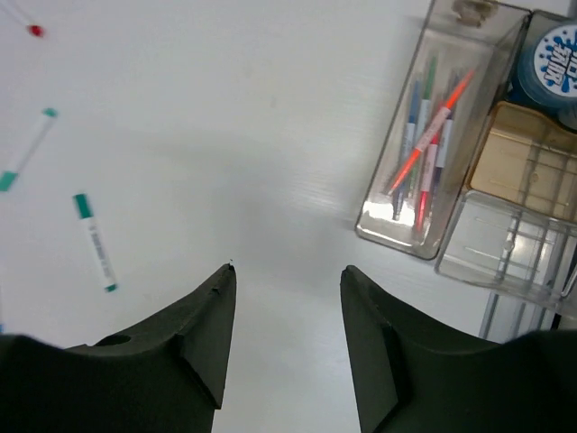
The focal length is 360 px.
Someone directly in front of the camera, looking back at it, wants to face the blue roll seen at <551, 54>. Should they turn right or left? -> Left.
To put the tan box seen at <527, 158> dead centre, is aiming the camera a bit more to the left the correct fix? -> No.
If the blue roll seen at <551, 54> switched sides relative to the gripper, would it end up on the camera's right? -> No.
